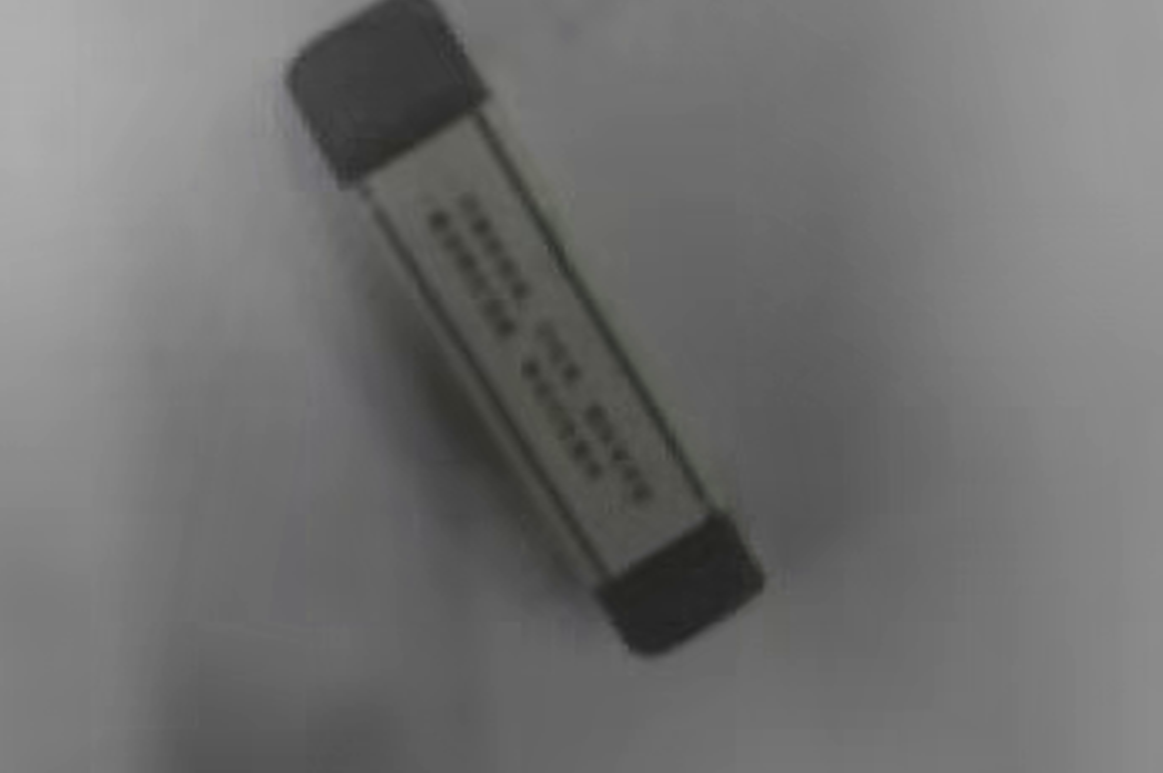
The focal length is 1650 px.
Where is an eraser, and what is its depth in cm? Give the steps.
Position in the image: (405, 122)
Opposite edges: (346, 22), (707, 624)
Apparent span = sqrt((707 - 346)^2 + (624 - 22)^2) = 702 px
Actual span: about 6.6 cm
Distance from the camera = focal length * actual span / apparent span = 1650 * 6.6 / 702 = 15.5 cm
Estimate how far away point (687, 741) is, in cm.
17.5
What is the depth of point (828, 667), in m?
0.174
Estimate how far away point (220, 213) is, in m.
0.151
